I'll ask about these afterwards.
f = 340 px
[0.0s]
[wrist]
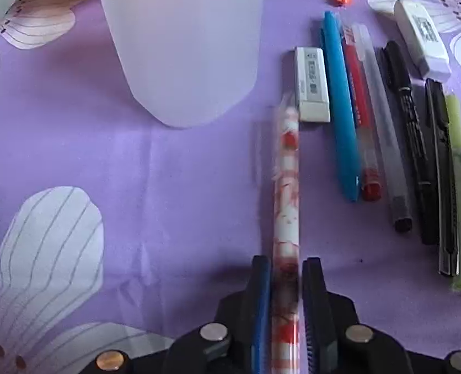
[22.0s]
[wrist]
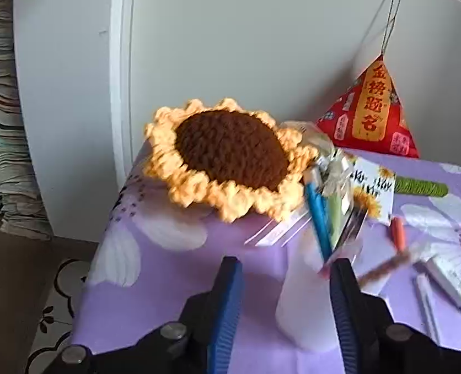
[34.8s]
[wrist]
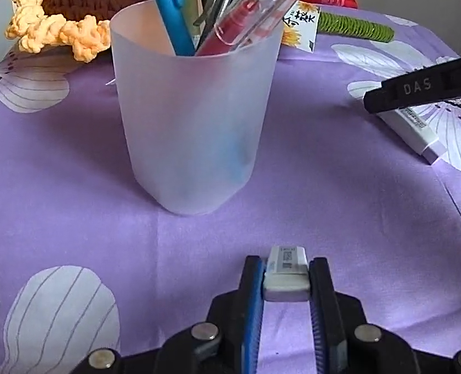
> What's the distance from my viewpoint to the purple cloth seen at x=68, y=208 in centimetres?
17.8 cm.
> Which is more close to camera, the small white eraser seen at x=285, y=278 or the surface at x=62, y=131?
The small white eraser seen at x=285, y=278.
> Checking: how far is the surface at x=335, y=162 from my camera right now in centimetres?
21.6 cm.
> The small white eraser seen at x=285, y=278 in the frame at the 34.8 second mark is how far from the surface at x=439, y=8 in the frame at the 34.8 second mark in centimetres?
84.2 cm.
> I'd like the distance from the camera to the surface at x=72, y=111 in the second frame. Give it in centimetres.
65.0 cm.
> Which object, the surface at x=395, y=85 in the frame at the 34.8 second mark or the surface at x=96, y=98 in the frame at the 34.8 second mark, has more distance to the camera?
The surface at x=96, y=98 in the frame at the 34.8 second mark.
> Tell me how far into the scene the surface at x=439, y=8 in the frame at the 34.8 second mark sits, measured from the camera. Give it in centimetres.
62.5 cm.
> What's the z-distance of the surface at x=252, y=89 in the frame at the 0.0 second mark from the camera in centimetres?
18.2 cm.
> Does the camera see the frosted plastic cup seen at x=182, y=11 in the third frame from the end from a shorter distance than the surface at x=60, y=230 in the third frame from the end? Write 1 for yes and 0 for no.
1
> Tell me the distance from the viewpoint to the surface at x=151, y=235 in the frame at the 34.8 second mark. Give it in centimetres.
17.2 cm.
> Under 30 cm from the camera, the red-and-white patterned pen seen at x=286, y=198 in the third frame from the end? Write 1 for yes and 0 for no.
1
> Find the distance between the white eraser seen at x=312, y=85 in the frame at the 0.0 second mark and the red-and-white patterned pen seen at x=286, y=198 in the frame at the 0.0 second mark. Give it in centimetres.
6.7 cm.
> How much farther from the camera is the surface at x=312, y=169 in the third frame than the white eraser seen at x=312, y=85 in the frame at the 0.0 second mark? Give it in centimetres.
4.1 cm.
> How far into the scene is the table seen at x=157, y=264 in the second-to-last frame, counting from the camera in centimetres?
31.6 cm.
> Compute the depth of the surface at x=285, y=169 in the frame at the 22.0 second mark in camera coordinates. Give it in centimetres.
38.8 cm.
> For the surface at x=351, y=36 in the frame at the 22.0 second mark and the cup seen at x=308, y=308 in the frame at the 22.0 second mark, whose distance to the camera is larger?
The surface at x=351, y=36 in the frame at the 22.0 second mark.
